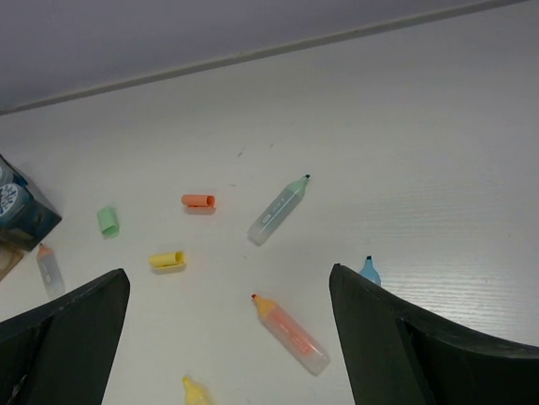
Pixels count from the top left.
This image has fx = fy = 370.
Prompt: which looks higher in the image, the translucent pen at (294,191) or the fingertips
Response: the translucent pen at (294,191)

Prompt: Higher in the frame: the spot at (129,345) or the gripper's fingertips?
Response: the gripper's fingertips

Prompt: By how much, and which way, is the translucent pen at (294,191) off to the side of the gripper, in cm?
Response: right: 7.0 cm

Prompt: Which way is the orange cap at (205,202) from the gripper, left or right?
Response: left

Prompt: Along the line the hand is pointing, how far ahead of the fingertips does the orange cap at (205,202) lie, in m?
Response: 0.247 m

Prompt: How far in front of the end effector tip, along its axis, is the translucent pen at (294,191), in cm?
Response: 23.8 cm

